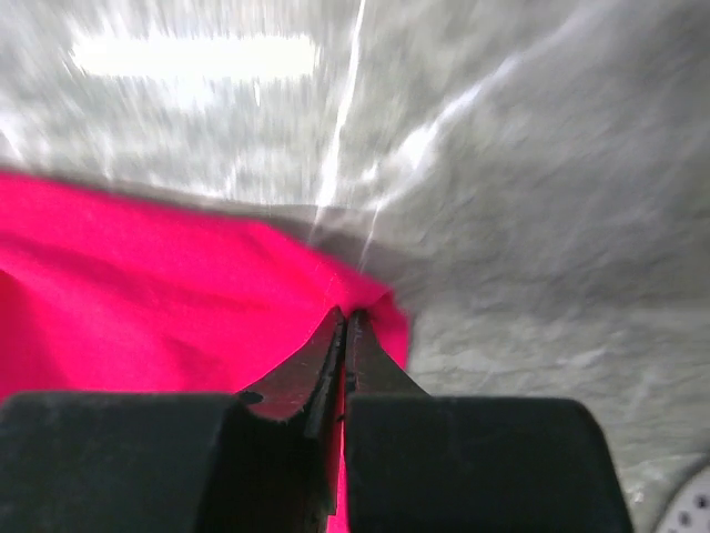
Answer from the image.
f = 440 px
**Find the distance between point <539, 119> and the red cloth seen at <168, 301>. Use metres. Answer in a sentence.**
From point <539, 119> to the red cloth seen at <168, 301> it is 0.152 m.

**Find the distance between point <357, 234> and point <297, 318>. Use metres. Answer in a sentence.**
From point <357, 234> to point <297, 318> it is 0.043 m.

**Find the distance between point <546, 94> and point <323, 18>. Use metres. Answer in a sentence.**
From point <546, 94> to point <323, 18> it is 0.071 m.

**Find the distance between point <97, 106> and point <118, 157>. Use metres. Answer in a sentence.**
From point <97, 106> to point <118, 157> it is 0.018 m.

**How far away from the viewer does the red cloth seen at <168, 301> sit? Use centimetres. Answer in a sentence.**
Relative to the camera, the red cloth seen at <168, 301> sits at a depth of 17.5 cm.

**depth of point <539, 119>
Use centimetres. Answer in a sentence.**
The camera sees point <539, 119> at a depth of 13.6 cm.

